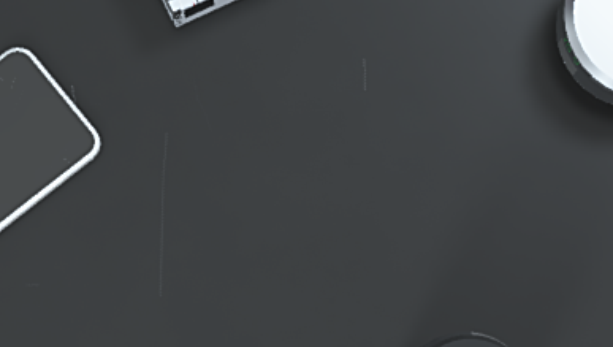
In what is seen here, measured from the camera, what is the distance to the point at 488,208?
86.7cm

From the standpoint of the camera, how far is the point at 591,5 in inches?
33.42

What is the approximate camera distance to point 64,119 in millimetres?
862

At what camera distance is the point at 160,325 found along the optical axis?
2.802ft

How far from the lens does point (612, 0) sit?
2.787ft

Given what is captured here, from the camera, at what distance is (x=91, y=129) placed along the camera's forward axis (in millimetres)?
862
